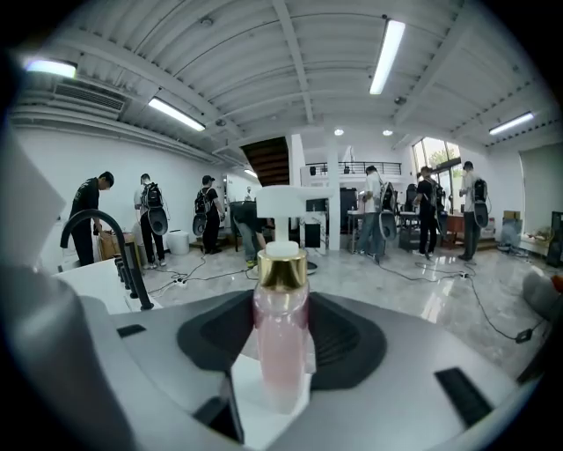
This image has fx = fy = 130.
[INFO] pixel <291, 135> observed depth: 109.4 inches.
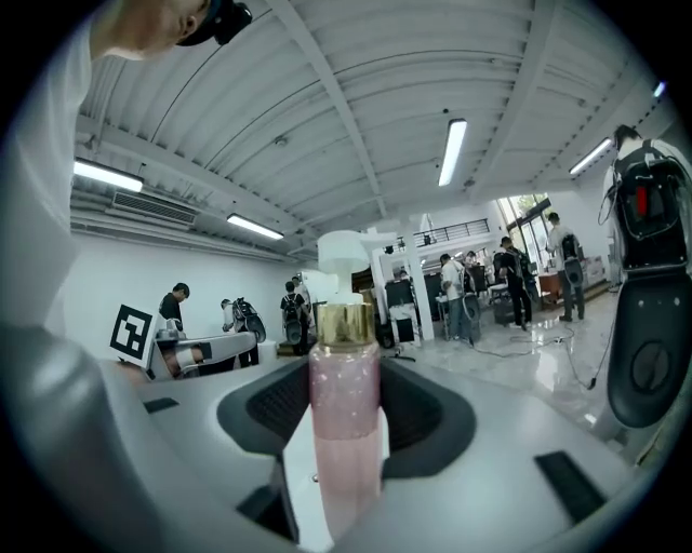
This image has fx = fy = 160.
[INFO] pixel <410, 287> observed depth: 135.9 inches.
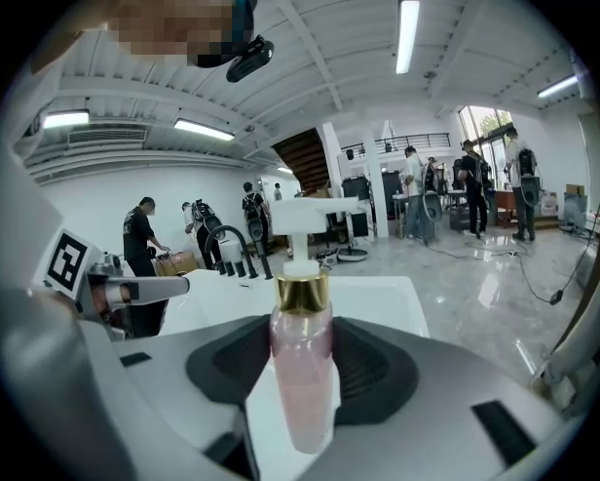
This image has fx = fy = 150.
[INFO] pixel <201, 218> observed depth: 86.7 inches.
